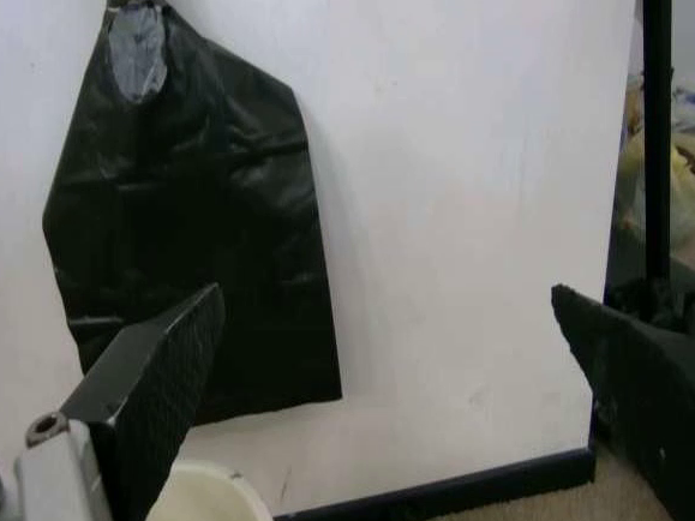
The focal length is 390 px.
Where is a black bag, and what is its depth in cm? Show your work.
Position in the image: (183, 191)
Opposite edges: (43, 228), (313, 189)
Size in the image = sqrt((313 - 43)**2 + (228 - 189)**2) = 273 px
True size ~ 29.1 cm
Depth = focal length * true size / size in the image = 390 * 29.1 / 273 = 41.6 cm
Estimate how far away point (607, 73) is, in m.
0.435
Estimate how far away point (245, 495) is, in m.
0.342
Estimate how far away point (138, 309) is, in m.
0.441
